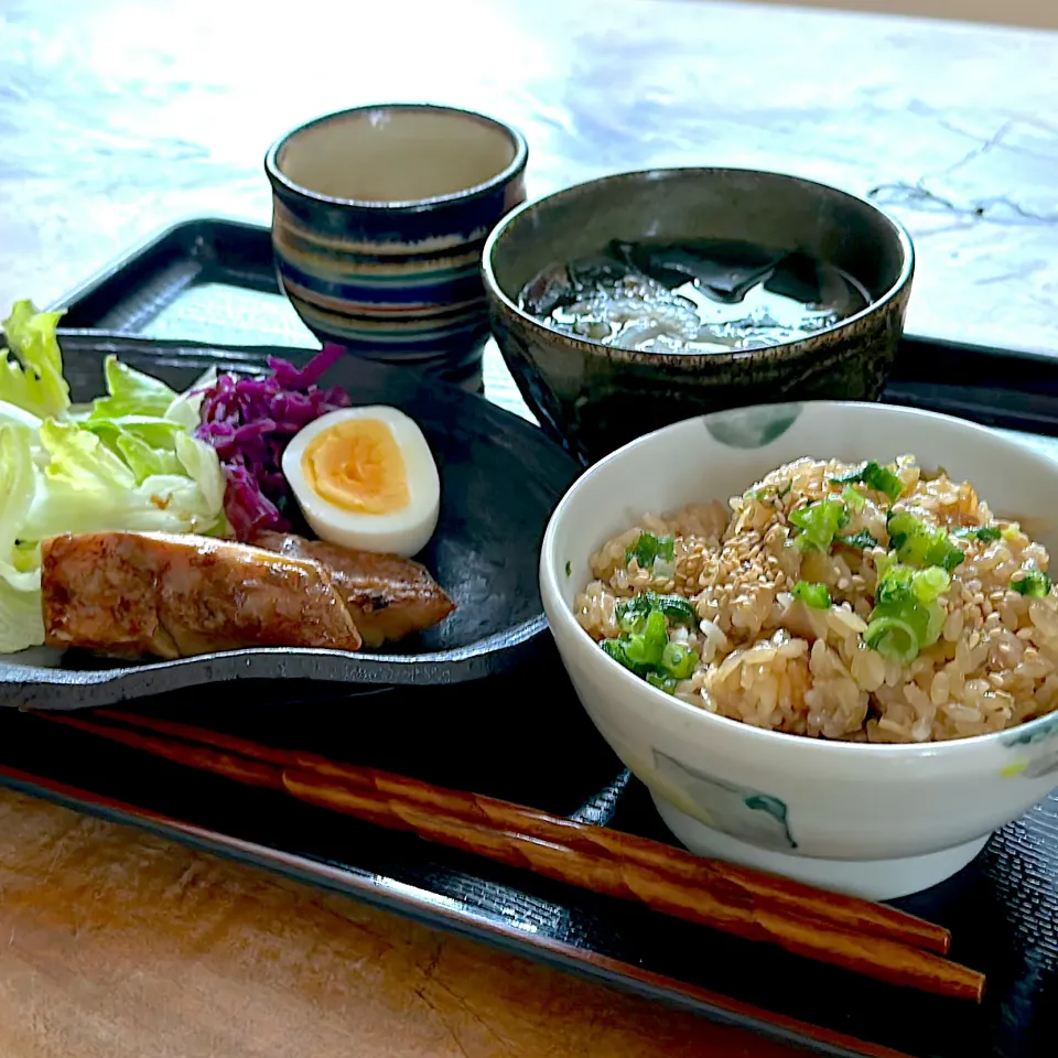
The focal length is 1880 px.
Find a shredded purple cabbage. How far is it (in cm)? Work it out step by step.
Location: (263, 435)
Edges: (233, 528), (325, 345)
Apparent size = √((325 − 233)² + (528 − 345)²) = 205 px
Actual size ≈ 5.7 cm
Depth = focal length × actual size ÷ apparent size = 1880 × 5.7 ÷ 205 = 52.3 cm
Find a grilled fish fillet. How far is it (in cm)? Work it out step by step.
Location: (184, 596)
Edges: (41, 585), (347, 610)
Apparent size = √((347 − 41)² + (610 − 585)²) = 307 px
Actual size ≈ 7.4 cm
Depth = focal length × actual size ÷ apparent size = 1880 × 7.4 ÷ 307 = 45.3 cm
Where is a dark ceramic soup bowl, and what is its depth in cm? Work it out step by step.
Location: (694, 380)
Edges: (493, 327), (913, 271)
Apparent size = √((913 − 493)² + (327 − 271)²) = 424 px
Actual size ≈ 11.0 cm
Depth = focal length × actual size ÷ apparent size = 1880 × 11.0 ÷ 424 = 48.8 cm
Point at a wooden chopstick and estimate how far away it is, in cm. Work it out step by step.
Location: (564, 864)
Edges: (49, 712), (981, 990)
Apparent size = √((981 − 49)² + (990 − 712)²) = 973 px
Actual size ≈ 20.7 cm
Depth = focal length × actual size ÷ apparent size = 1880 × 20.7 ÷ 973 = 40.0 cm
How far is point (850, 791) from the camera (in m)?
0.37
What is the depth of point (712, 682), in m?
0.39
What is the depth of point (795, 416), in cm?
45.0
